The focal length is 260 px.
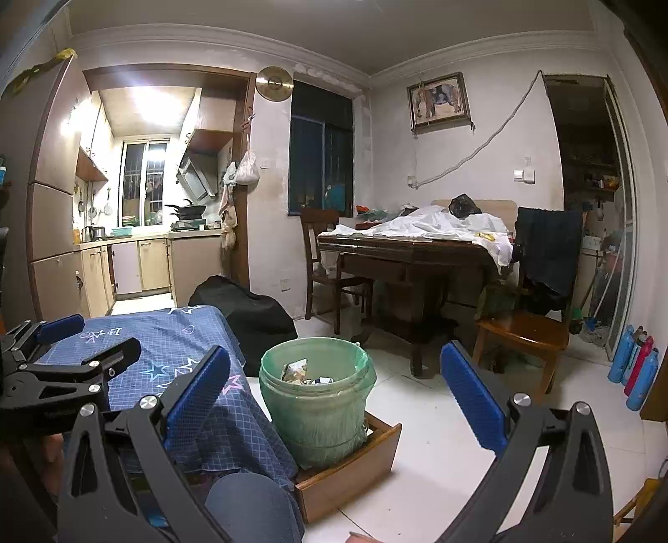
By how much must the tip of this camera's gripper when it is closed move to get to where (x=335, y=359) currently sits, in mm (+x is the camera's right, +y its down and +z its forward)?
(-4, 183, 526)

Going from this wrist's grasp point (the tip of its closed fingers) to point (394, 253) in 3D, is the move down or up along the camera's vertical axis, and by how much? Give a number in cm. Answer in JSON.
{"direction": "up", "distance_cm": 12.4}

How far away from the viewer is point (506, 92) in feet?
4.131

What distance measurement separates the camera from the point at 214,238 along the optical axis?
6.234ft

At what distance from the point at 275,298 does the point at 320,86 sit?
2.114 metres

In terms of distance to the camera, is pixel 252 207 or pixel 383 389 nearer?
pixel 383 389

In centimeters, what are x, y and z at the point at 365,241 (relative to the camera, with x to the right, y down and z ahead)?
(12.3, -15.0, 107.0)

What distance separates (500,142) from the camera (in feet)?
4.720

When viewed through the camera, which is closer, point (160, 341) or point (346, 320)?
point (160, 341)

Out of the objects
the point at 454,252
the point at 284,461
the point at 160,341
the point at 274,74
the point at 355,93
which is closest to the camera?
the point at 284,461

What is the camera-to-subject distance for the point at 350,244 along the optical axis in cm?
115.5

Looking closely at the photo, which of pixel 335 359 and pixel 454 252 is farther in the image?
pixel 454 252

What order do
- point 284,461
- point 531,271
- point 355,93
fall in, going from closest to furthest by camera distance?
point 284,461
point 531,271
point 355,93

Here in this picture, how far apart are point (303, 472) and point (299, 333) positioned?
56.27 inches

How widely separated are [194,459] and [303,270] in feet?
6.229

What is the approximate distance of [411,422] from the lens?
3.003 feet

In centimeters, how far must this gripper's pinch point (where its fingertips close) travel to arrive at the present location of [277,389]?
39.5

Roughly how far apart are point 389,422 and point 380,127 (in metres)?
2.587

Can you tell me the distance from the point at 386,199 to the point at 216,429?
94.89 inches

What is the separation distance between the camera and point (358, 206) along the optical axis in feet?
8.102

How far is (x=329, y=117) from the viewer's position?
2207 mm

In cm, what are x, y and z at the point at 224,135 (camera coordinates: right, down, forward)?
(-99.7, -125.1, 187.1)

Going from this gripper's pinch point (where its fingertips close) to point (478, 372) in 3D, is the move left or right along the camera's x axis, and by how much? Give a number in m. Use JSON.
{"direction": "right", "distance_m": 0.058}

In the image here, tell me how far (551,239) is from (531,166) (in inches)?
31.95

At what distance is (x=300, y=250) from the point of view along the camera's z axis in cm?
212.8

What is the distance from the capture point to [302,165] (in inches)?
82.06

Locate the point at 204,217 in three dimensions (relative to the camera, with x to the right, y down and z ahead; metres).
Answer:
(-1.476, -0.666, 2.549)
